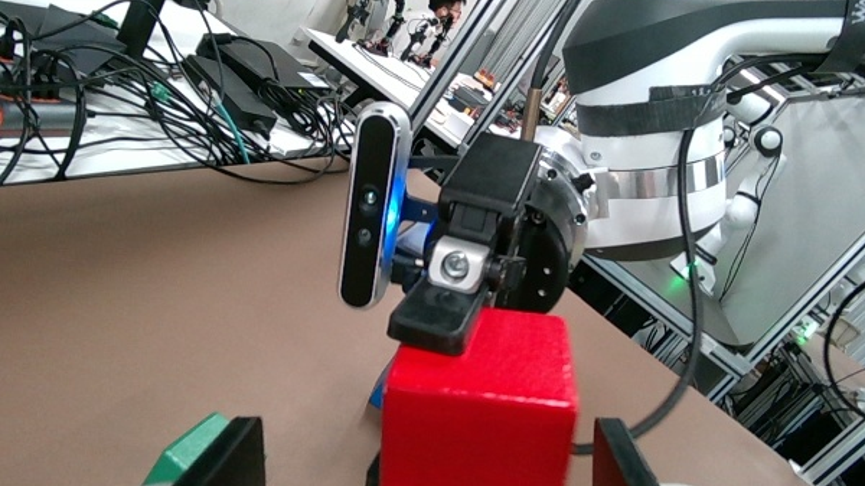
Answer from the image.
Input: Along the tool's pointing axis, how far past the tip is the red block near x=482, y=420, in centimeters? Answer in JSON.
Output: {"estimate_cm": 2.9}
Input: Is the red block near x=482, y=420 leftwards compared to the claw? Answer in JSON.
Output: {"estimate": false}
